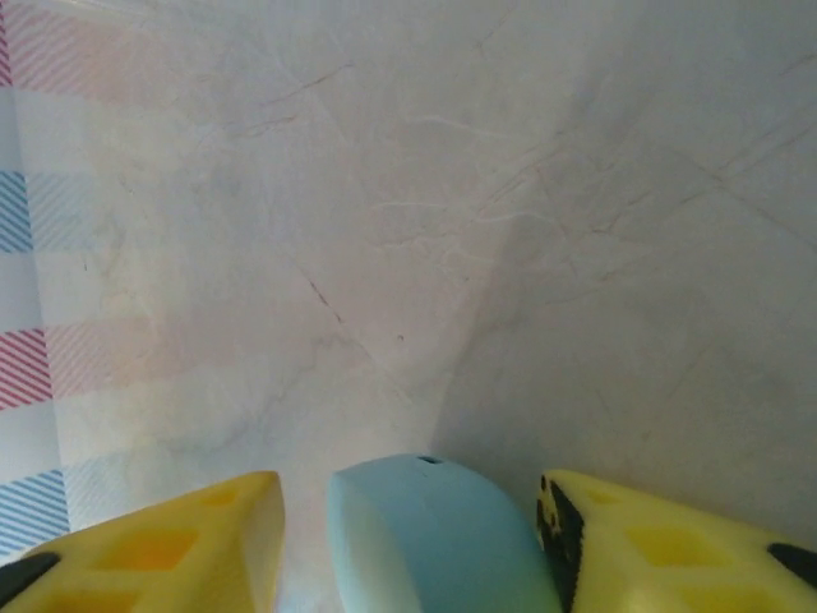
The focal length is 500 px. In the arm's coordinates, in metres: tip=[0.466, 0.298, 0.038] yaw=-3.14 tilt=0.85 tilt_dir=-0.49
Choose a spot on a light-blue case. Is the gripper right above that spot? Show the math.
Light-blue case: at (434, 538)
Spot straight below the gripper: (410, 497)
Offset right in the picture ≈ 0.014 m
Offset up in the picture ≈ 0.001 m
Picture right, in the arm's axes = (cos(yaw), sin(yaw)) = (cos(-3.14), sin(-3.14)) = (-1.000, -0.002)
Picture up, in the arm's axes = (-sin(yaw), cos(yaw)) = (0.002, -1.000)
Move = offset right × picture right + offset up × picture up = 0.014 × (-1.000, -0.002) + 0.001 × (0.002, -1.000) = (-0.014, -0.001) m
New position = tip + move = (0.466, 0.298) + (-0.014, -0.001) = (0.452, 0.297) m
Distance to move = √((-0.014)² + (-0.001)²) = 0.014 m
Lined up (within 0.02 m)? 0.014 < 0.02, so yes
